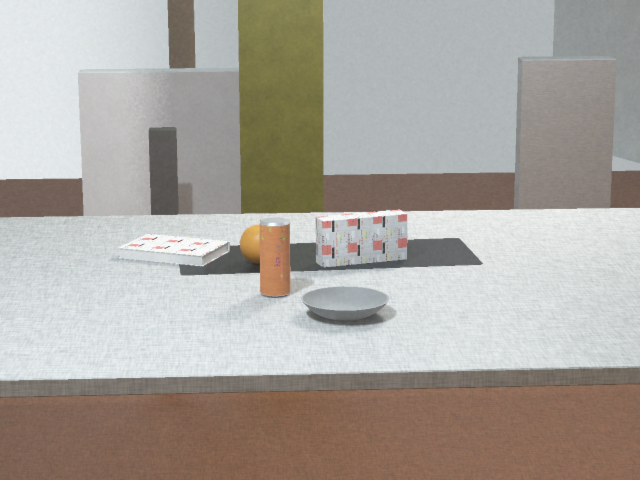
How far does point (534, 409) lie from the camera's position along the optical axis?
4168 millimetres

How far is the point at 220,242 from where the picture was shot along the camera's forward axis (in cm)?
293.7

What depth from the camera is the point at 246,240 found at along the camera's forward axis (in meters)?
2.828

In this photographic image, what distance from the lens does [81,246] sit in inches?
118.03

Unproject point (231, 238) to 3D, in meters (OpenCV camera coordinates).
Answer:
(-0.180, -0.003, 3.059)

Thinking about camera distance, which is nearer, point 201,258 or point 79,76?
point 201,258

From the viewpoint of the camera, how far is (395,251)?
287.3 centimetres

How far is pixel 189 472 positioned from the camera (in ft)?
12.269

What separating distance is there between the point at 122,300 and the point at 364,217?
0.500 m

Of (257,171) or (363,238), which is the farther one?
(257,171)

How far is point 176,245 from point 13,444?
4.107 ft

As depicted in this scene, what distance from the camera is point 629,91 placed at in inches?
301.72

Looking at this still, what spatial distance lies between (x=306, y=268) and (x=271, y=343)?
0.461 m

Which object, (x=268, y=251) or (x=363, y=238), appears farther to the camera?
(x=363, y=238)

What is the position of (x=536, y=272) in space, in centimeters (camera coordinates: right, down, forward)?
(40.2, 6.0, 279.4)

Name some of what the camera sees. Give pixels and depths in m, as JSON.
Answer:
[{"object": "bowl", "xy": [345, 302], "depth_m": 2.577}, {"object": "box", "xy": [361, 238], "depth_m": 2.842}]

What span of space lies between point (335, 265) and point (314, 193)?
1.644 meters

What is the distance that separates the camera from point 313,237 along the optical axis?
3.065m
